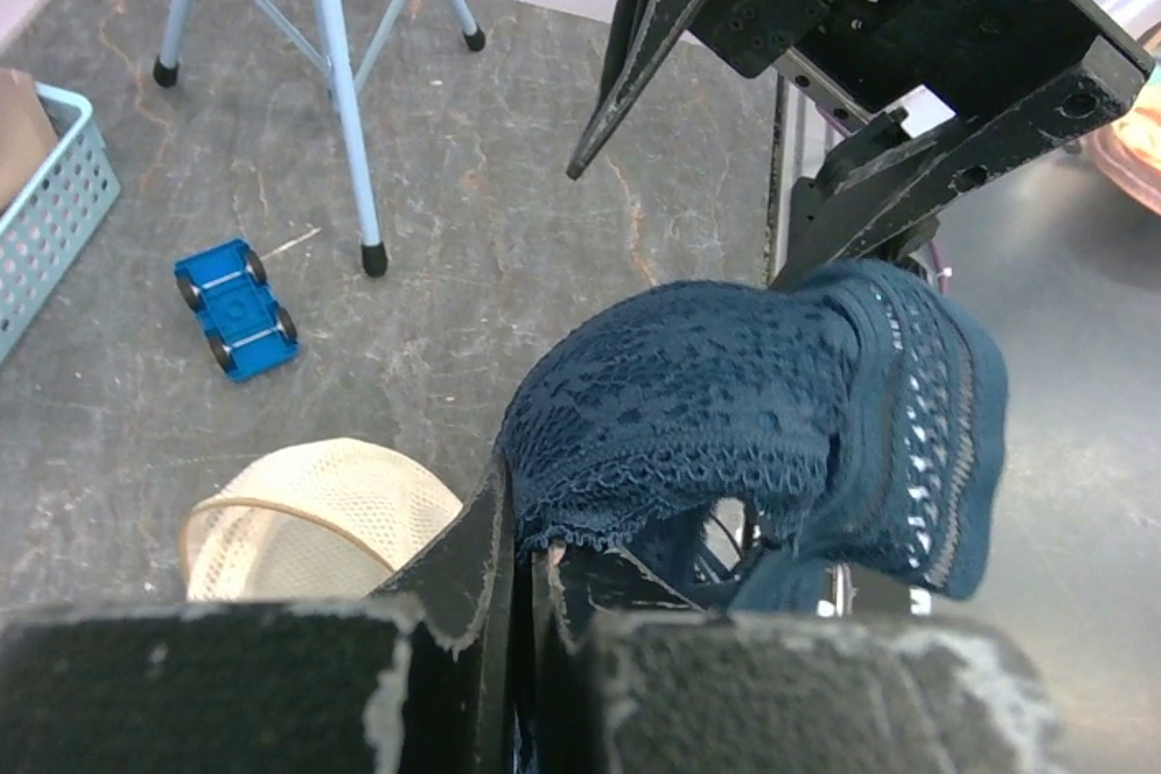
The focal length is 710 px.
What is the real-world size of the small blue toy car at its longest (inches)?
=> ~4 inches.
